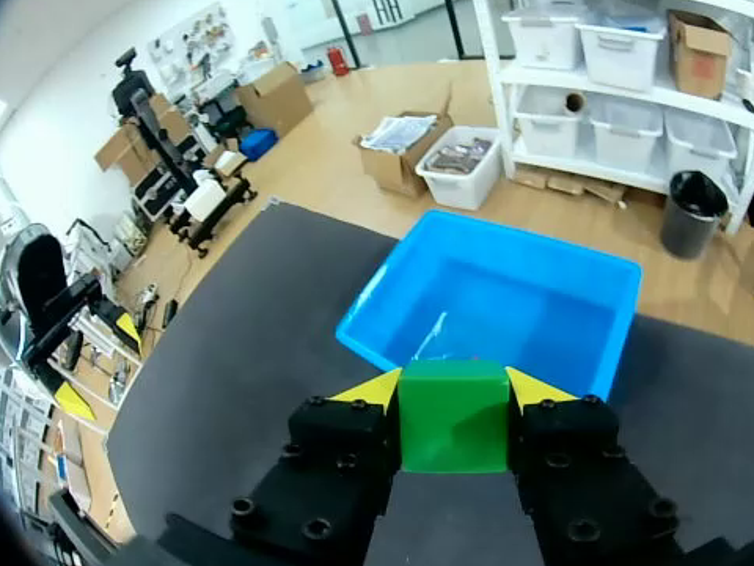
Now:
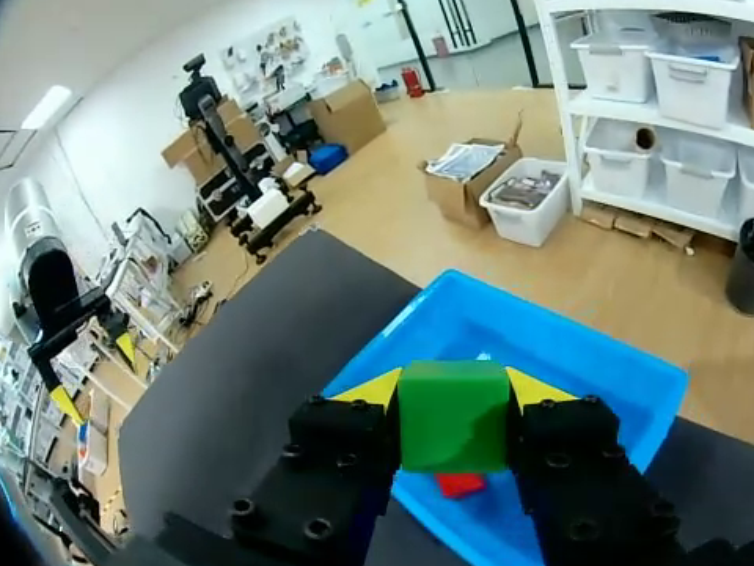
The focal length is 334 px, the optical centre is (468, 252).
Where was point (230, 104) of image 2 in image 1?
[159, 98]
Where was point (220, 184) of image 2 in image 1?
[154, 182]
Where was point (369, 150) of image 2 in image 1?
[299, 132]
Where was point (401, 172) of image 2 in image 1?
[333, 150]
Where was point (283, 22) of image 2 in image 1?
[209, 9]
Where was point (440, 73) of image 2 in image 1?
[365, 50]
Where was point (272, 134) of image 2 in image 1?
[201, 125]
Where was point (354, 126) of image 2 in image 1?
[282, 109]
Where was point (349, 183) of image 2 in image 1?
[282, 166]
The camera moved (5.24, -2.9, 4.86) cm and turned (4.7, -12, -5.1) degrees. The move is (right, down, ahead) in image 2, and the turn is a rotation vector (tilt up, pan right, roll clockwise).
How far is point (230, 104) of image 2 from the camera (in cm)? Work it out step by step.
Match in image 1: (159, 98)
Lens distortion: too large to triangulate
Depth ≈ 246.9 cm
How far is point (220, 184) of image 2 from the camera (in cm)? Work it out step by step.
Match in image 1: (154, 182)
Lens distortion: too large to triangulate
Depth ≈ 254.9 cm
